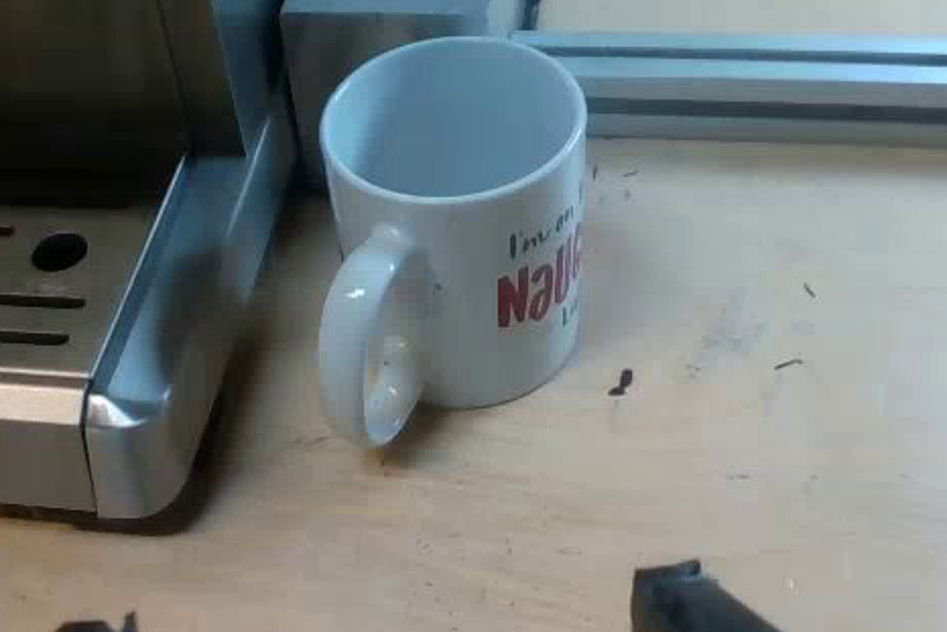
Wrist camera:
Width-wise, the white mug @ (470, 220) comes in at eight centimetres.
End to end, the white mug @ (470, 220) spans about twelve centimetres.
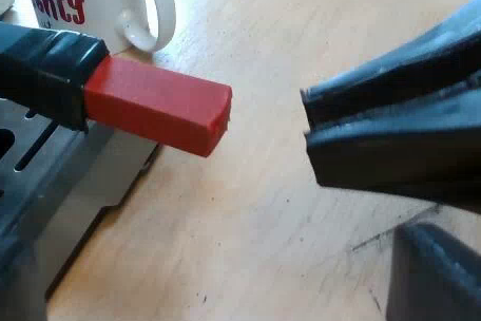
Width-wise, the red block @ (158, 106) comes in at two centimetres.
End to end, the red block @ (158, 106) spans about five centimetres.
